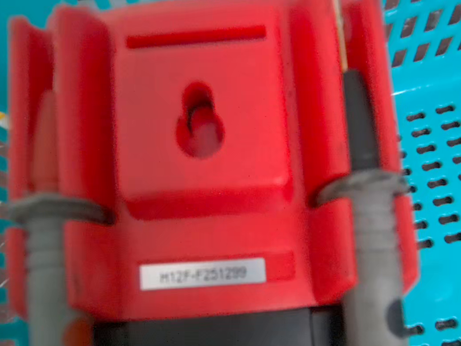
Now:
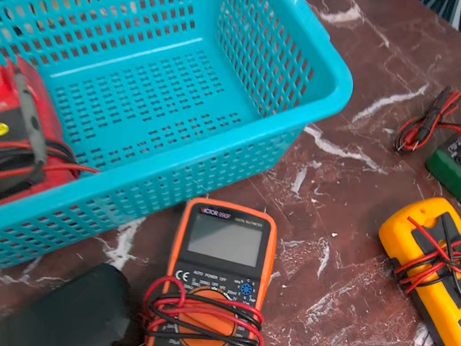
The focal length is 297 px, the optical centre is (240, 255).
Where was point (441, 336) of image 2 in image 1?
out of view
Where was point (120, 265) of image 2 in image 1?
out of view
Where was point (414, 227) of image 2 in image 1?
out of view
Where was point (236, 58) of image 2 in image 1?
out of view
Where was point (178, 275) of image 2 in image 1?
out of view
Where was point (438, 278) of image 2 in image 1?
out of view
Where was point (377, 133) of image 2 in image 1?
out of view
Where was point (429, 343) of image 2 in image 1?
out of view
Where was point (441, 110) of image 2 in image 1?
out of view
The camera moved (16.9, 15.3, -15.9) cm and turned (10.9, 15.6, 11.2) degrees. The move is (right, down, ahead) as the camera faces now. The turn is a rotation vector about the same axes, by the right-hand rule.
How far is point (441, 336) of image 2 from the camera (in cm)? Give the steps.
Match in image 1: out of view, so can't triangulate
Estimated depth ≈ 25.8 cm
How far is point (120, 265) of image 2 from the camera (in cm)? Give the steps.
Match in image 1: out of view, so can't triangulate
Estimated depth ≈ 27.1 cm
